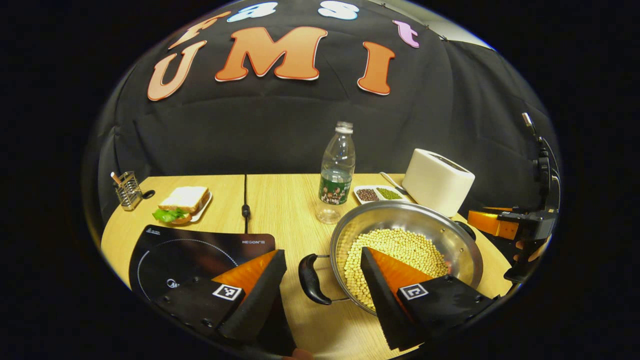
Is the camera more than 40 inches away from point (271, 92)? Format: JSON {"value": false}
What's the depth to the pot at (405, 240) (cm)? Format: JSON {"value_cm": 25.3}
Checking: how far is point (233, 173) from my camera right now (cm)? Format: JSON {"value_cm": 53.6}
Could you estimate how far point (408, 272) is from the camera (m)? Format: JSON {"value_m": 0.086}
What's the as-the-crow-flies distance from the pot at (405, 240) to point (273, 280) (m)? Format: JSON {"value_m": 0.253}
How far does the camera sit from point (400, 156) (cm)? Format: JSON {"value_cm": 70.7}
